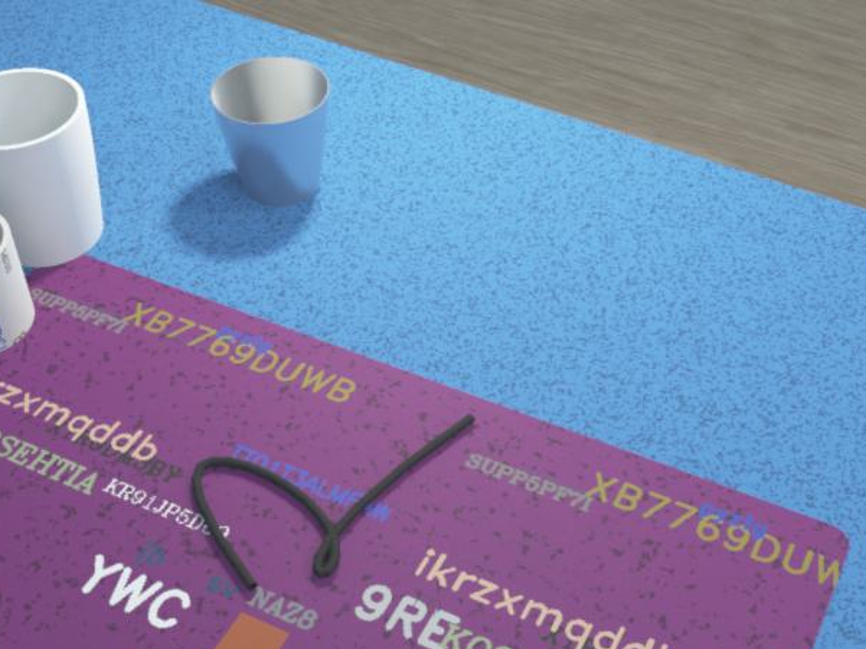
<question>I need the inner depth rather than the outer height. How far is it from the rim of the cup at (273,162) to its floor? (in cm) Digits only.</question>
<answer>8</answer>
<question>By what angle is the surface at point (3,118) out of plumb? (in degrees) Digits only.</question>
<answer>4</answer>
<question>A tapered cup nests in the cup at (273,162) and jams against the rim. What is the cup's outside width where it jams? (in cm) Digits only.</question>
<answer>9</answer>
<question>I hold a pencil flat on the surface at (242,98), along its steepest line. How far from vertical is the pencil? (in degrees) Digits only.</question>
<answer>9</answer>
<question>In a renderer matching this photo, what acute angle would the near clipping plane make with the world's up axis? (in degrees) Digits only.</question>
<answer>44</answer>
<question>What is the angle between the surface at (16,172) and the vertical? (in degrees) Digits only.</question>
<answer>3</answer>
